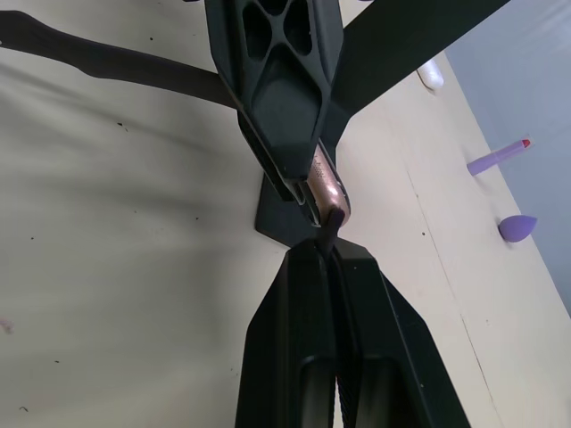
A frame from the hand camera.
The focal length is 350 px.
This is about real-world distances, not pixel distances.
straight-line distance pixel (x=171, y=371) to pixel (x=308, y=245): 2.9 inches.
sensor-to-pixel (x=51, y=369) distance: 3.9 inches.
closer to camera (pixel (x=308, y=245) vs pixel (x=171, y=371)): Pixel (x=308, y=245).
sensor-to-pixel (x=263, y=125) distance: 2.7 inches.
